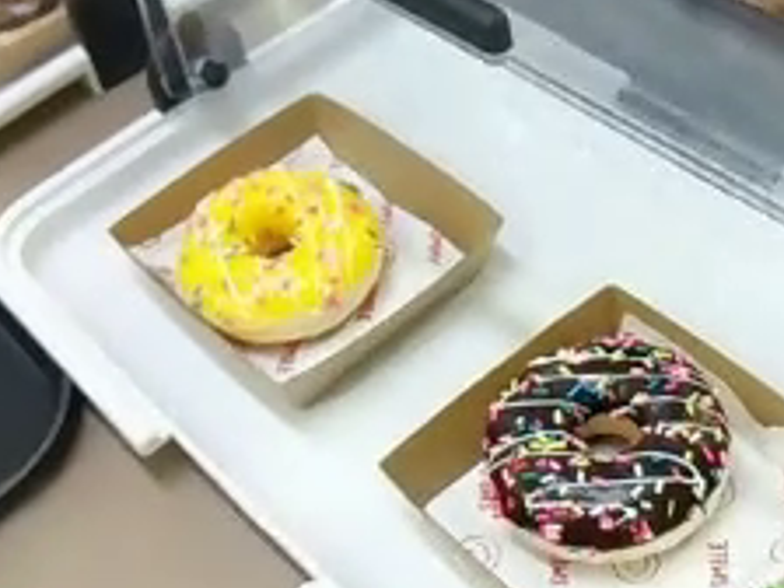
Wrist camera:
Prompt: If the yellow donut located at <285, 250> is tapped gently on its left side as the camera sees it, so it shifts a bit, are the chocolate donut located at <610, 435> and the yellow donut located at <285, 250> further apart or closer together afterwards?
Response: Closer together

Prompt: Which direction, left or right, would the chocolate donut located at <610, 435> need to go to end up on the other side of the yellow donut located at <285, 250> as seen by the camera?
Response: Left

Prompt: Reading the picture as a north-up map, is the chocolate donut located at <610, 435> further north than the yellow donut located at <285, 250>?
Response: No

